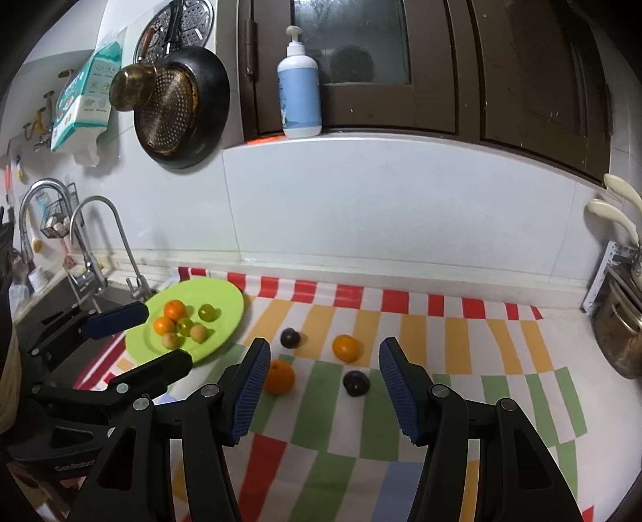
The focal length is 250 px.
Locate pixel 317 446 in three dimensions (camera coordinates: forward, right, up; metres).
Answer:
(0.202, -0.006, -0.166)

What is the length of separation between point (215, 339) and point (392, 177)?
32.8cm

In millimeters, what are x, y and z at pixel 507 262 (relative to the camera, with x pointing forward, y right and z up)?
(327, 302, 24)

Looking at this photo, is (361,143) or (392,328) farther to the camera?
(392,328)

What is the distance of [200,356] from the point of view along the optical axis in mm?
281

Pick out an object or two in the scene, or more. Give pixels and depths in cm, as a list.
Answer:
- green plate (225, 321): 34.6 cm

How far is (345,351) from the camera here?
0.284 metres

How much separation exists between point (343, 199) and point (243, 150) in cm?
17.2

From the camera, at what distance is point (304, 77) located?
25.9 cm

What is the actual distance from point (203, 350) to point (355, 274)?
0.830 ft

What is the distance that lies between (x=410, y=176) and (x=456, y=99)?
0.558ft

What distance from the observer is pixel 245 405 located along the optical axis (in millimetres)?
78

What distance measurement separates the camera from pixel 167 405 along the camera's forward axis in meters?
0.067

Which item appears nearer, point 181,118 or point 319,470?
point 319,470

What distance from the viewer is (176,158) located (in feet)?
1.059

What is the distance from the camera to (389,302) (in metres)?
0.375

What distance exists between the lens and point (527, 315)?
31.2 centimetres
